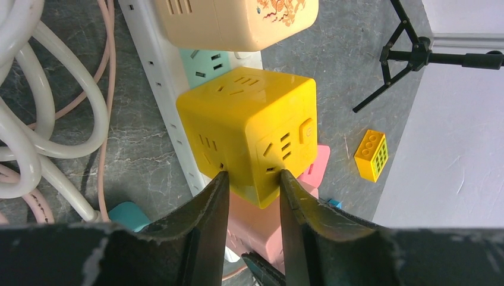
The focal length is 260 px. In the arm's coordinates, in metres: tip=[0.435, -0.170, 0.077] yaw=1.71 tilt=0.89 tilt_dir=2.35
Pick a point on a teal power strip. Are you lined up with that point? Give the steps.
Teal power strip: at (207, 65)
Where the gripper would land, going straight down: (252, 176)
Gap right in the picture ≈ 0.004 m
Gap up in the picture ≈ 0.059 m
Picture right, in the arm's axes = (cos(yaw), sin(yaw)) = (cos(1.71), sin(1.71)) = (-0.139, 0.990)
Picture up, in the arm's axes = (-sin(yaw), cos(yaw)) = (-0.990, -0.139)
Move = gap right · picture right + gap up · picture up = 0.004 · (-0.139, 0.990) + 0.059 · (-0.990, -0.139) = (-0.059, -0.004) m
New position = tip + move = (0.435, -0.170) + (-0.059, -0.004) = (0.376, -0.174) m
Distance to move = √((-0.059)² + (-0.004)²) = 0.059 m
Lined up (within 0.02 m)? 0.059 ≥ 0.02, so no
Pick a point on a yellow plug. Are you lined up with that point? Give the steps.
Yellow plug: at (247, 112)
Where the gripper would land, going straight down: (252, 176)
Gap right in the picture ≈ -0.011 m
Gap up in the picture ≈ 0.042 m
Picture right, in the arm's axes = (cos(yaw), sin(yaw)) = (cos(1.71), sin(1.71)) = (-0.139, 0.990)
Picture up, in the arm's axes = (-sin(yaw), cos(yaw)) = (-0.990, -0.139)
Move = gap right · picture right + gap up · picture up = -0.011 · (-0.139, 0.990) + 0.042 · (-0.990, -0.139) = (-0.040, -0.017) m
New position = tip + move = (0.435, -0.170) + (-0.040, -0.017) = (0.395, -0.187) m
Distance to move = √((-0.040)² + (-0.017)²) = 0.043 m
Lined up (within 0.02 m)? 0.043 ≥ 0.02, so no
